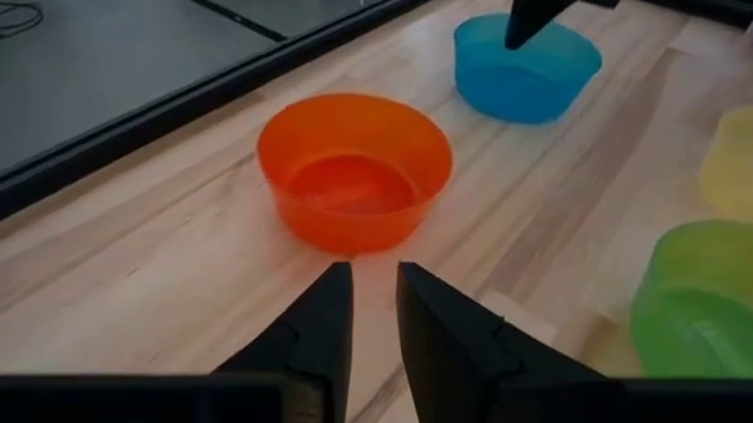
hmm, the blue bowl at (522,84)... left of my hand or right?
With the gripper as reference, the blue bowl at (522,84) sits to the right.
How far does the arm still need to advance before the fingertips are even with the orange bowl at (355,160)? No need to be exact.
The axial distance from the jaws to the orange bowl at (355,160) is 24cm.
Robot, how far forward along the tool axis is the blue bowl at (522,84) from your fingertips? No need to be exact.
Looking down the gripper's axis, the fingertips are behind the blue bowl at (522,84) by 31cm.
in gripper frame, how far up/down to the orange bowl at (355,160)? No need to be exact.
The up/down move of the end effector in its own frame that lines it up with the orange bowl at (355,160) is 3cm down.
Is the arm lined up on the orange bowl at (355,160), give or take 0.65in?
No
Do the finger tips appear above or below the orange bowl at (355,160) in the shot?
The finger tips appear below the orange bowl at (355,160) in the shot.
